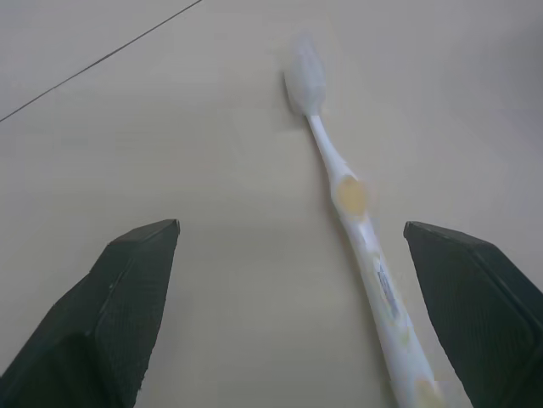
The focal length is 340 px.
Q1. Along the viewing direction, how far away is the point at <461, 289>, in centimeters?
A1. 7.2 cm.

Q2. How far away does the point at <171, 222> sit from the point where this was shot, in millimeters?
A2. 94 mm.

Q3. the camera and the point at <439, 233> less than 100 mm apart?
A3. Yes.

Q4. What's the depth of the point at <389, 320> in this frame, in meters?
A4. 0.138 m.

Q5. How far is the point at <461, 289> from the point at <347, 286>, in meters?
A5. 0.074 m.

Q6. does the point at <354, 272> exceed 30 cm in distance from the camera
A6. No.

